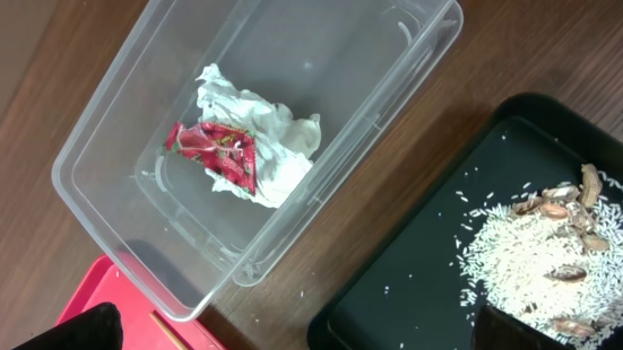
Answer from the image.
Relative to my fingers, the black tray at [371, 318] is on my right.
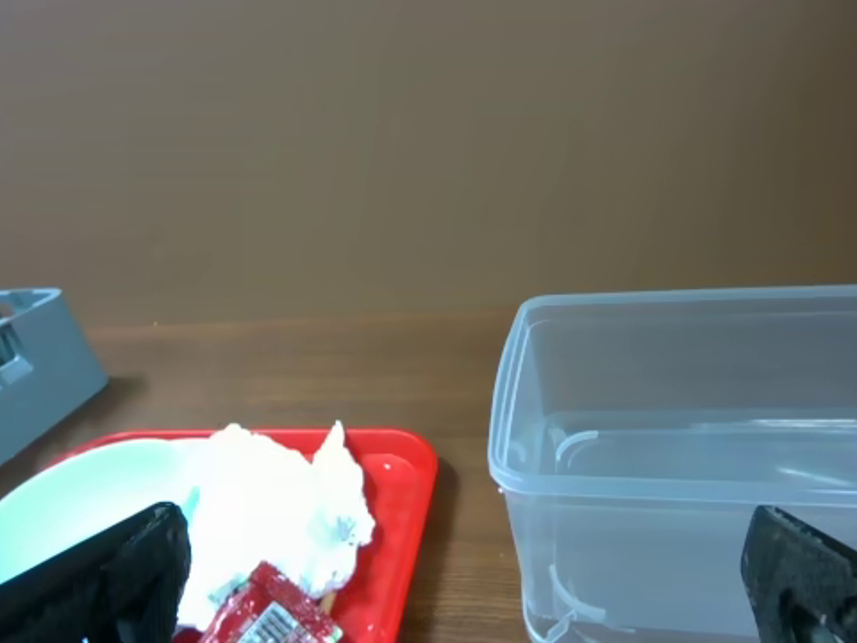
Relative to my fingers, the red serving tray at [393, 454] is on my left.
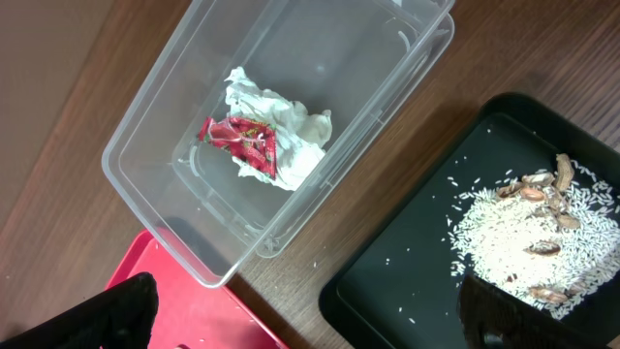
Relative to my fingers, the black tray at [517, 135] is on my right.
